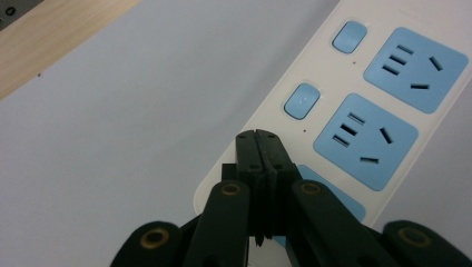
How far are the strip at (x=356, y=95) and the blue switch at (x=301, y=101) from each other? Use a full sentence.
The vector from the strip to the blue switch has a length of 0.026 m.
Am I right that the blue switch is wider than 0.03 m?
nope
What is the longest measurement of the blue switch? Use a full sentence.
End to end, the blue switch spans about 0.018 m.
